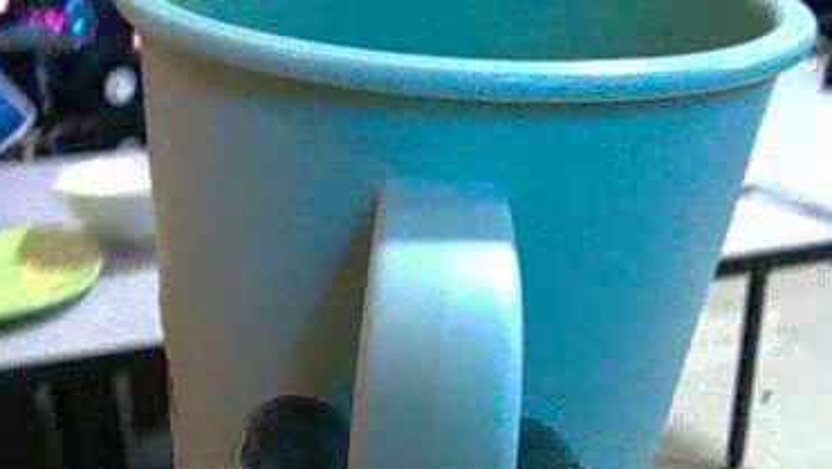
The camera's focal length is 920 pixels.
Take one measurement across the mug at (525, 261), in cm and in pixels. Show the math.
Physical size ≈ 7.2 cm
Edges: (163, 305), (721, 238)
Size in the image = √((721 - 163)² + (305 - 238)²) = 562 px
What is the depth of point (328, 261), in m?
0.10
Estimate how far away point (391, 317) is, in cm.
7.3
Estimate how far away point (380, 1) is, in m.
0.15
